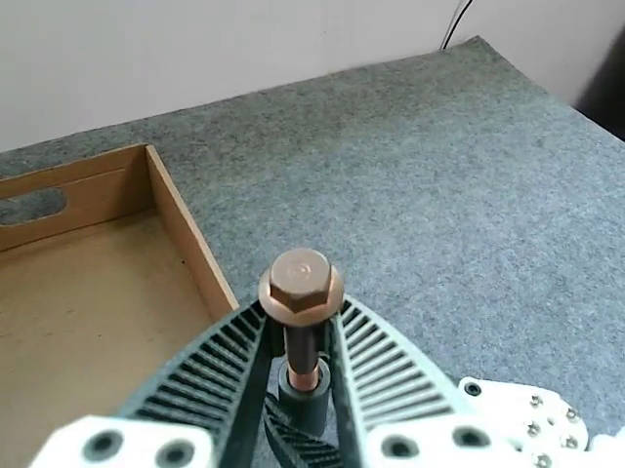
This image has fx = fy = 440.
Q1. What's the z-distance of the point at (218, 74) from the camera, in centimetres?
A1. 46.3 centimetres

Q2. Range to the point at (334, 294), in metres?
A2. 0.109 metres

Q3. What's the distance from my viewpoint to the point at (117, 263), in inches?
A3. 12.6 inches

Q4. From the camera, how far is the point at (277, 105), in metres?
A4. 0.473 metres

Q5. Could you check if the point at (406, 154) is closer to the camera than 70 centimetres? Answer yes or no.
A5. yes

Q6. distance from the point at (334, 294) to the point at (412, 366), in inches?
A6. 1.1 inches

